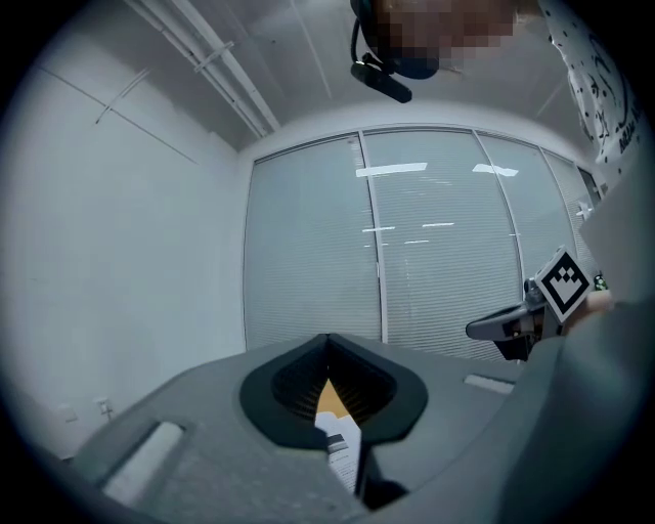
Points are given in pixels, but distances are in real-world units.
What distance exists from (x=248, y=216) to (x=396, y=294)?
54.59 inches

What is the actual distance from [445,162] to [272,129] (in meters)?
1.771

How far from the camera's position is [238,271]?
4.034ft

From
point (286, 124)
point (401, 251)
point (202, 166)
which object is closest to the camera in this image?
point (401, 251)

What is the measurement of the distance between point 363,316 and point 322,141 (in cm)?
152.6

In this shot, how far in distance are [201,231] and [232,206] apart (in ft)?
1.456

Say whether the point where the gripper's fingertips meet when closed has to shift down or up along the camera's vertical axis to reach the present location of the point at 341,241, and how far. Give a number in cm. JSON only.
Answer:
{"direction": "up", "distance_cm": 18.5}

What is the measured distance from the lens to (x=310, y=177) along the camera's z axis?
1.203 metres

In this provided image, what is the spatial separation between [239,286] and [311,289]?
649mm

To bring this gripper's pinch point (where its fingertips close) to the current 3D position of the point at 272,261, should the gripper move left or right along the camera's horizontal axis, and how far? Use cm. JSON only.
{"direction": "left", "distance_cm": 43.3}

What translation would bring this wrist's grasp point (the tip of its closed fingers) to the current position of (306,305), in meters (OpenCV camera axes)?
(-0.150, 0.268, 0.949)

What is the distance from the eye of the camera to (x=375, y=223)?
1.005 meters

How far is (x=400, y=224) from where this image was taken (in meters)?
0.963

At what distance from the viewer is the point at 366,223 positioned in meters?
1.029

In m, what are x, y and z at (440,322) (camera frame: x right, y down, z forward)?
(0.721, 0.399, 0.809)

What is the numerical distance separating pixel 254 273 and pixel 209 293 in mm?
410

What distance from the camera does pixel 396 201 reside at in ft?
3.248

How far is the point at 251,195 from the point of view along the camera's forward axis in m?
1.353

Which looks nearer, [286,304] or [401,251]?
[401,251]

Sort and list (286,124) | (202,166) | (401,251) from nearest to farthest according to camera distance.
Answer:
(401,251), (202,166), (286,124)

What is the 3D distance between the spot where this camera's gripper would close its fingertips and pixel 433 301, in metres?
1.011

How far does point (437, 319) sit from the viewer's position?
819 mm

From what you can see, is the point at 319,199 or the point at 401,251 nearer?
the point at 401,251

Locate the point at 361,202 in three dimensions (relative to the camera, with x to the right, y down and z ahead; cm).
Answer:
(25.2, -41.8, 106.0)

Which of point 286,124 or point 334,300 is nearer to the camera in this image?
point 334,300

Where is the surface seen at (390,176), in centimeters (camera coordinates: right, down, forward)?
(47.5, -62.4, 102.4)

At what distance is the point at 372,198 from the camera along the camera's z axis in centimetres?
103.5
